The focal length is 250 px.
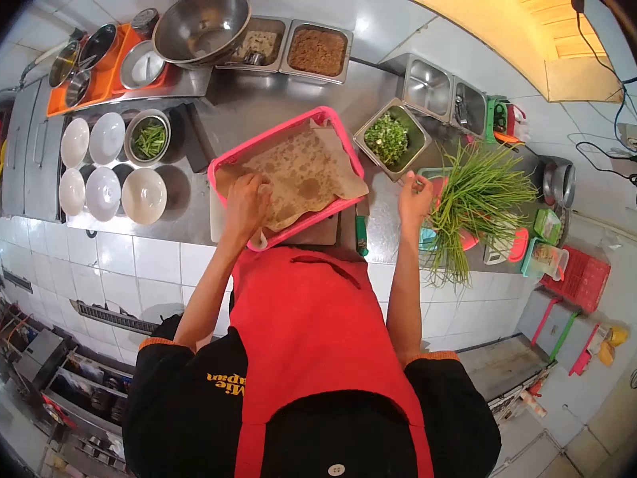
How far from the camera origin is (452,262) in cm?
60.8

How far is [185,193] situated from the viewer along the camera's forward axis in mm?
595

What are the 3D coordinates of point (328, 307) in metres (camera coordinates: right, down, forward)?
(0.015, 0.104, 0.363)

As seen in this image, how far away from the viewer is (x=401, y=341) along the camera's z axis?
440 mm

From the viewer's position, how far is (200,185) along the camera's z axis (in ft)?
1.965

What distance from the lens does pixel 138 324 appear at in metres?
1.589

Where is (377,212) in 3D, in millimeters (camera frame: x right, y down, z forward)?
(177, -80, 721)

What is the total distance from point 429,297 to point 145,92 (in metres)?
2.218

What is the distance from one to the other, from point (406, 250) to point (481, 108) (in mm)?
688

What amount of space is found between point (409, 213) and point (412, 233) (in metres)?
0.041

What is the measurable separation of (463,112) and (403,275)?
59.2 cm

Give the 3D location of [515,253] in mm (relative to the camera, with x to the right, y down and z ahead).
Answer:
(897, 62, 853)

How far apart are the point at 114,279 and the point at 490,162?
237.9 centimetres

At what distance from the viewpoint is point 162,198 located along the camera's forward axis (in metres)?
0.552

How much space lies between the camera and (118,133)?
46.4cm

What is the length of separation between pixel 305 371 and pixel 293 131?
54.5 centimetres

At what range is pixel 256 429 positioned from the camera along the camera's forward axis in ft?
0.548

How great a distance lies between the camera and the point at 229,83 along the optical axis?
572 millimetres
